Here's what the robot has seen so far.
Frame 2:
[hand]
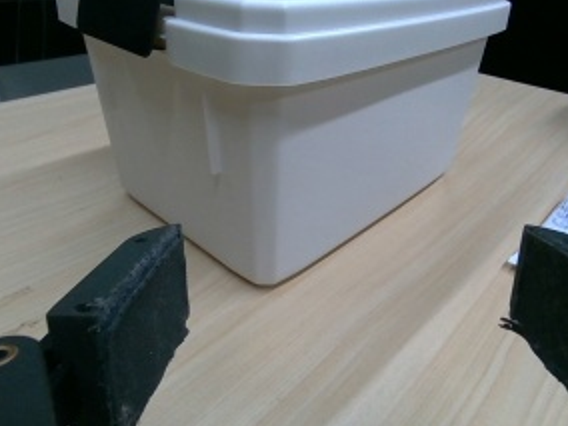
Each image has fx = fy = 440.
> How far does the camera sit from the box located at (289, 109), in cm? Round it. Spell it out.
Nineteen centimetres
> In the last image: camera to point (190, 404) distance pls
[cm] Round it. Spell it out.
Nineteen centimetres
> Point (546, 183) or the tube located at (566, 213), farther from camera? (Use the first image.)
Point (546, 183)
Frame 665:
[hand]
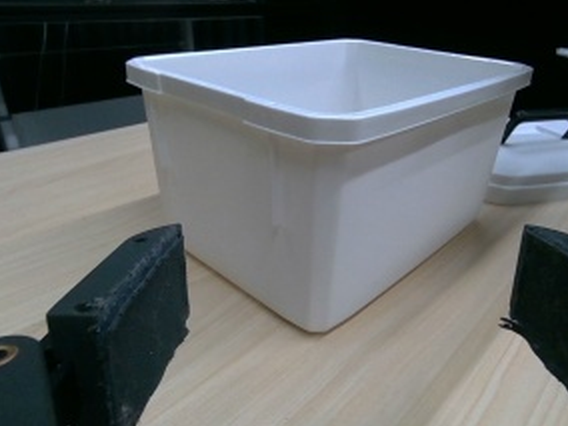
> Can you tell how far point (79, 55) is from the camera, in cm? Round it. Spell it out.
One hundred seventy-one centimetres
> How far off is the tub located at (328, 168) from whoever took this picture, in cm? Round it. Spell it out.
Twenty centimetres
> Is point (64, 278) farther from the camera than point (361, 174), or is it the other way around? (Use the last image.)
Point (64, 278)
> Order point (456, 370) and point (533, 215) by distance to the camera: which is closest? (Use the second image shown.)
Point (456, 370)
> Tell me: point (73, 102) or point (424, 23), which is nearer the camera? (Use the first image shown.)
Point (424, 23)
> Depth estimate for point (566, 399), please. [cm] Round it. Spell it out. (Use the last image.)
Twenty-one centimetres
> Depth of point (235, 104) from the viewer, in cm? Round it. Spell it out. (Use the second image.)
Twenty-one centimetres
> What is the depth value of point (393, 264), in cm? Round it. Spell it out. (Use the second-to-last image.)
Twenty-six centimetres
